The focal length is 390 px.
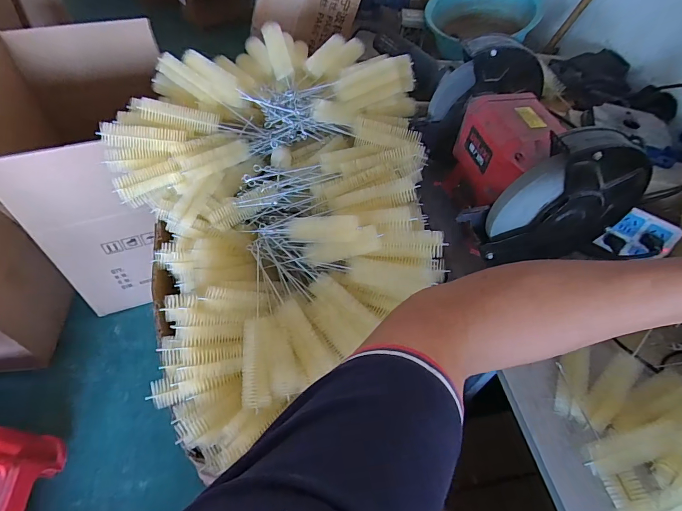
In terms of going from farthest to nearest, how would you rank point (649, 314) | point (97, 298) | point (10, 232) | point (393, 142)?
1. point (97, 298)
2. point (10, 232)
3. point (393, 142)
4. point (649, 314)

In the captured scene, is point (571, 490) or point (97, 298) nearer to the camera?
point (571, 490)

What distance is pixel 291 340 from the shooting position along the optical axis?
494mm

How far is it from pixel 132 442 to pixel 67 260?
0.525m

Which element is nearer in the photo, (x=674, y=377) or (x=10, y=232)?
(x=674, y=377)

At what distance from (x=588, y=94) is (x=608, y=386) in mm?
660

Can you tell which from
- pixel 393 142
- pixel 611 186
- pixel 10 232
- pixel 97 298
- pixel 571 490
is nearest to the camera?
pixel 571 490

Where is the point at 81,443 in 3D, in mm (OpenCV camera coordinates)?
(-691, 503, 1035)

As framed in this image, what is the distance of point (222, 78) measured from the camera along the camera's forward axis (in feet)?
2.185

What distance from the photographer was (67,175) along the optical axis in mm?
887

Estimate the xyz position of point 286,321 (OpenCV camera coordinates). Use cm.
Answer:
(-7.2, 8.7, 51.1)

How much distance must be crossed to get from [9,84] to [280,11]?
90.2 cm

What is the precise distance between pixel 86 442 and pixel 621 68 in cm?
161.2

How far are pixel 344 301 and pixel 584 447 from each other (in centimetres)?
33.2

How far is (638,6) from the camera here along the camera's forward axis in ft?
3.085

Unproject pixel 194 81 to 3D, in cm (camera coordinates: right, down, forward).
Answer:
(-25.2, -29.9, 66.8)

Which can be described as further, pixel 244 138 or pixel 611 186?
pixel 244 138

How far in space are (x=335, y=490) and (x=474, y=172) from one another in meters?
0.561

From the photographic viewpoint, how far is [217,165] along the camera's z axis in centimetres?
62.1

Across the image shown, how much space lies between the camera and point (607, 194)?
511 mm

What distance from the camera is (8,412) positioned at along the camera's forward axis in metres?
1.069

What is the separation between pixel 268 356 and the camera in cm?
47.9

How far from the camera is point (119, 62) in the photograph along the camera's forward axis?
4.205ft
